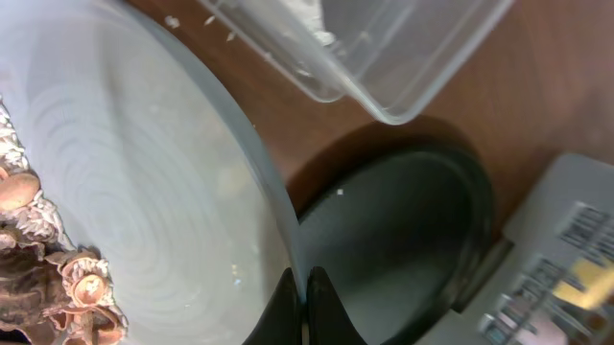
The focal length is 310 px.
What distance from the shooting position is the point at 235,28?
8.75 inches

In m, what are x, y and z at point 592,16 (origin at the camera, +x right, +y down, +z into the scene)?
(0.350, -0.193, 0.381)

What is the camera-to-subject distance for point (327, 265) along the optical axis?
35.5 cm

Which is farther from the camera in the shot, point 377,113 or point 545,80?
point 545,80

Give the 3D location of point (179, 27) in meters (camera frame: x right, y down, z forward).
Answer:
(-0.086, -0.099, 0.209)

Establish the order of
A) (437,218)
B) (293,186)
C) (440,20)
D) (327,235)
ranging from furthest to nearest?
(437,218)
(327,235)
(293,186)
(440,20)

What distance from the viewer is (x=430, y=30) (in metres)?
0.210

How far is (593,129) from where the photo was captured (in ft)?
1.622

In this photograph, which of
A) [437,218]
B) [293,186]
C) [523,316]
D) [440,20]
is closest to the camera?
[440,20]

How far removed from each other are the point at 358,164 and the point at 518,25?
23.6 centimetres

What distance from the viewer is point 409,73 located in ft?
0.649

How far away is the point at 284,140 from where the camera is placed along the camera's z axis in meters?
0.275

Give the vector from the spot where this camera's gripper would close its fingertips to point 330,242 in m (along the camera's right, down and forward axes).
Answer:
(0.026, 0.042, 0.247)

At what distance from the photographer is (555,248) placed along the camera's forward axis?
0.459 metres

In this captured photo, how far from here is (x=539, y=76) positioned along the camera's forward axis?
386 millimetres

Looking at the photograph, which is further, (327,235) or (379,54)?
(327,235)

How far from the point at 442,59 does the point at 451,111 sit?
182 millimetres

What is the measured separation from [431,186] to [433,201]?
2.5 cm

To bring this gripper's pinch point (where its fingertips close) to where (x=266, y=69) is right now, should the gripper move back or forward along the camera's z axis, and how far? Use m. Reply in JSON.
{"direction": "forward", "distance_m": 0.148}

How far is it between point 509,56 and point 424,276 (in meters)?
0.306

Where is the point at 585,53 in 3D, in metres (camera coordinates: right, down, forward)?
(0.365, -0.159, 0.406)

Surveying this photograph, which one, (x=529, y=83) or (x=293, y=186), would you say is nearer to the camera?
(x=293, y=186)

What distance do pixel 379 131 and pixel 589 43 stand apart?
330 mm

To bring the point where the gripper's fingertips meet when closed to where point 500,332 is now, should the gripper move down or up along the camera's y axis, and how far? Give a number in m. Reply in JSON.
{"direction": "down", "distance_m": 0.202}

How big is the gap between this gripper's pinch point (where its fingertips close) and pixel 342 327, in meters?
0.036

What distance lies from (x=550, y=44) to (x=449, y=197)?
21.8 cm

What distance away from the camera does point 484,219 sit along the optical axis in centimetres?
44.5
